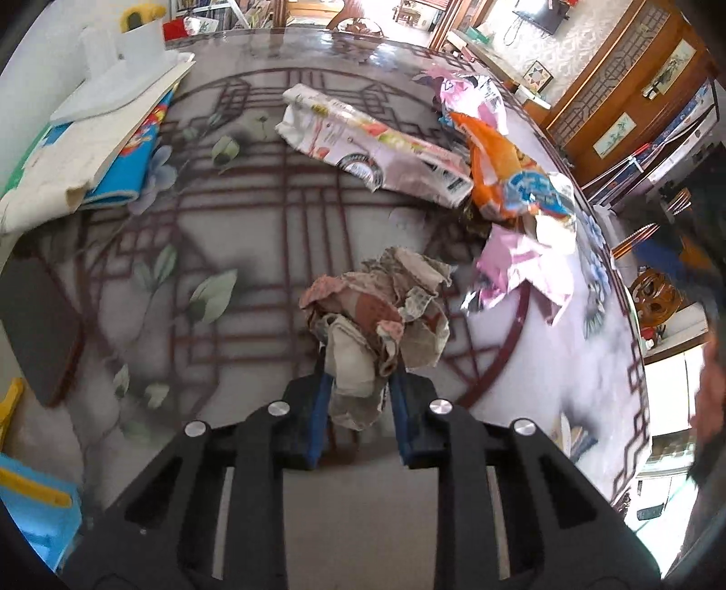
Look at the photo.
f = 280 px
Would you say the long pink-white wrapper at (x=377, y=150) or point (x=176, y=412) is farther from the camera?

The long pink-white wrapper at (x=377, y=150)

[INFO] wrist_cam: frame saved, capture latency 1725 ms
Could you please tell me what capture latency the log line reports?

The log line reports a capture latency of 1725 ms.

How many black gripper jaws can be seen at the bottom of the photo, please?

There are two black gripper jaws.

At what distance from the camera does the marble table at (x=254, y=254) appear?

173 mm

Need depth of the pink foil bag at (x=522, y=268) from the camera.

182 mm

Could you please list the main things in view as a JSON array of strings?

["patterned tabletop", "black gripper jaws", "crumpled paper", "long pink-and-white wrapper", "orange wrapper", "crumpled pink wrappers", "dark flat rectangular object", "blue and yellow object", "folded cloth", "wooden door"]

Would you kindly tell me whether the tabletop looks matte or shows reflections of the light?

The tabletop is glossy and shows reflections of the light.

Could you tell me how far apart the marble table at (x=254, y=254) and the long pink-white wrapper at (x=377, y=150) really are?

114 mm

